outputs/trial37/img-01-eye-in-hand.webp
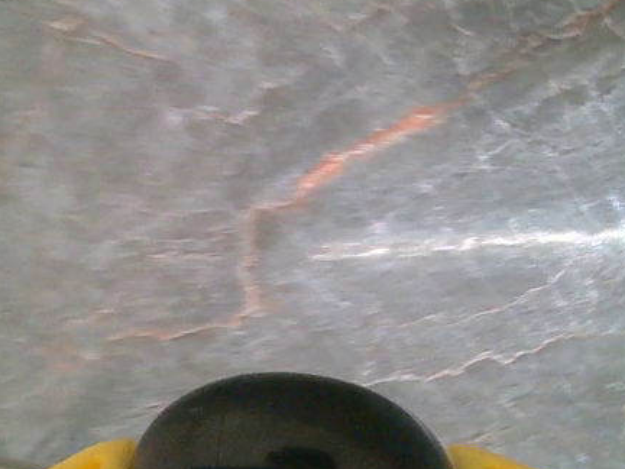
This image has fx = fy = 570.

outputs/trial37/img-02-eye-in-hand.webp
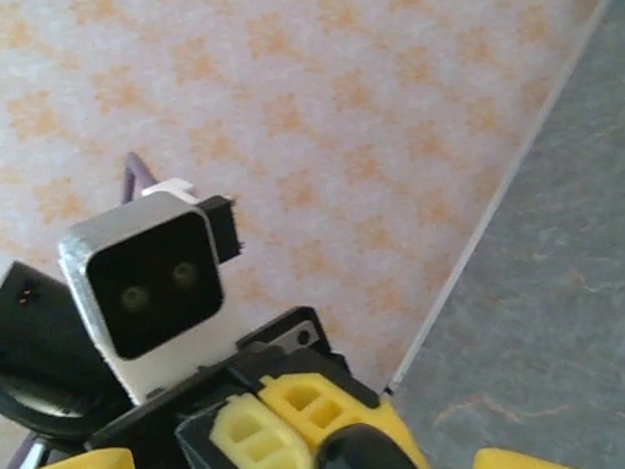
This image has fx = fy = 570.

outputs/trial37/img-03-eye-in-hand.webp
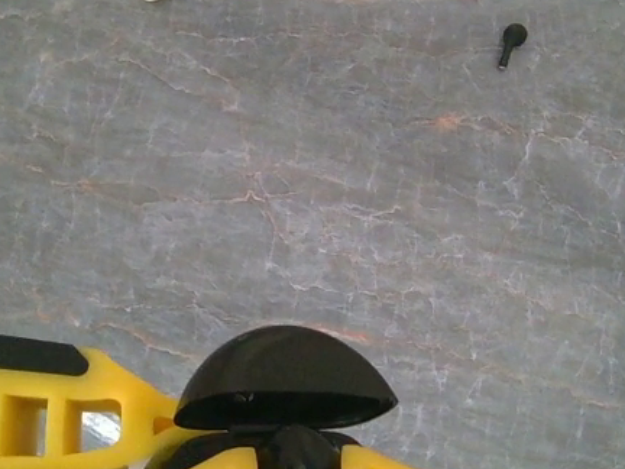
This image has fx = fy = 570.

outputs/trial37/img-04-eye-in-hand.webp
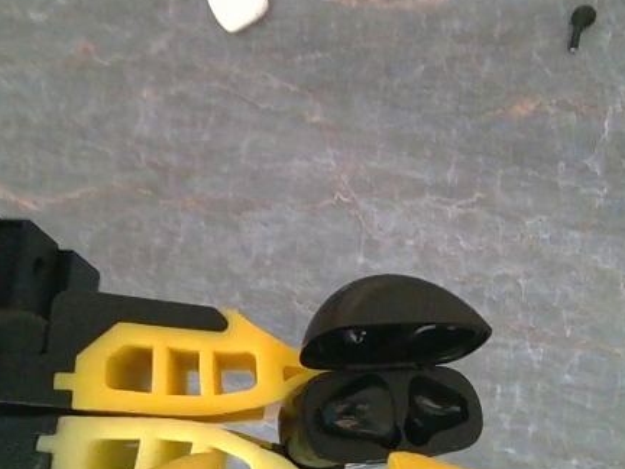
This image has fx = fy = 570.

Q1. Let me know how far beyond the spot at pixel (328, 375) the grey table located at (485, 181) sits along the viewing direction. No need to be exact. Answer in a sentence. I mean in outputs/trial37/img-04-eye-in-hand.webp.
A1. It's 30 cm deeper.

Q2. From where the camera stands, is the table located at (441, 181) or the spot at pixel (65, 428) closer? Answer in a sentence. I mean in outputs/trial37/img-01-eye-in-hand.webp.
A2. It's the table located at (441, 181).

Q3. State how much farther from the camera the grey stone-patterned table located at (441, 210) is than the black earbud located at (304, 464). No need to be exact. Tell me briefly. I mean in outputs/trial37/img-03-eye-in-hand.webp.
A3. Approximately 33 cm.

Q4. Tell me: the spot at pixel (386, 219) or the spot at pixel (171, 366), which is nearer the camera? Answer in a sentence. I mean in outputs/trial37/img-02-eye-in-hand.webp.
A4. That's the spot at pixel (171, 366).

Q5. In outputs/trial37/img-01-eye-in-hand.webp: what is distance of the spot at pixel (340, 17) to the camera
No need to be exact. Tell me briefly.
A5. Around 16 cm.

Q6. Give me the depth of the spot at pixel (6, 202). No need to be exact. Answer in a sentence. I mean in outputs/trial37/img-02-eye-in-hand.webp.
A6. I'd say 63 cm.

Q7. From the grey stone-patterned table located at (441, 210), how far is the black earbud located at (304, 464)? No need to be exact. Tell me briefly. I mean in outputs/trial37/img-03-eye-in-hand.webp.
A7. 35 cm

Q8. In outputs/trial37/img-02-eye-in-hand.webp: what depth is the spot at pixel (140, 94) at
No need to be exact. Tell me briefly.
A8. 66 cm or so.

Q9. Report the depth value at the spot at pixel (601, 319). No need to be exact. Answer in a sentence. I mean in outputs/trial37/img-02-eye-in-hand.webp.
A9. It's 51 cm away.

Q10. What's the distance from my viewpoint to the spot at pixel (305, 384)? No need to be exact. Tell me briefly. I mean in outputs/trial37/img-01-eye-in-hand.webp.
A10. Maybe 8 cm.

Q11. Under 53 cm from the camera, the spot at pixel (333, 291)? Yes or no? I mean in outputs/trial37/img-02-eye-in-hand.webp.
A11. no

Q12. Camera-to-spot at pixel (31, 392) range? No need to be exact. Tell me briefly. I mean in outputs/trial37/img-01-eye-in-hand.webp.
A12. Approximately 32 cm.

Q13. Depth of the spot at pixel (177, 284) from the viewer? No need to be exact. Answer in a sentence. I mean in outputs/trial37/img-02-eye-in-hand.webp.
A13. That's 18 cm.

